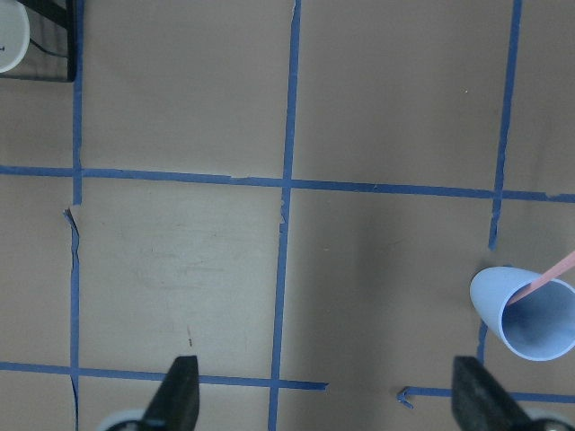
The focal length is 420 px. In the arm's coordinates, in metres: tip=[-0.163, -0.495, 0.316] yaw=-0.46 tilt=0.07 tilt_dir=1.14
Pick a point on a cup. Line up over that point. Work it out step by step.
Cup: pixel (526, 310)
Going straight down, the gripper lands at: (303, 254)
Error right in the picture ≈ 0.244 m
Error up in the picture ≈ -0.063 m
Picture right, in the arm's axes = (cos(yaw), sin(yaw)) = (cos(-0.46), sin(-0.46)) = (0.896, -0.444)
Picture up, in the arm's axes = (-sin(yaw), cos(yaw)) = (0.444, 0.896)
Move = error right · picture right + error up · picture up = 0.244 · (0.896, -0.444) + (-0.063) · (0.444, 0.896) = (0.191, -0.165) m
New position = tip + move = (-0.163, -0.495) + (0.191, -0.165) = (0.028, -0.660) m
Length of the move = √(0.191² + (-0.165)²) = 0.252 m
Lined up already (within 0.02 m)? 0.252 ≥ 0.02, so no
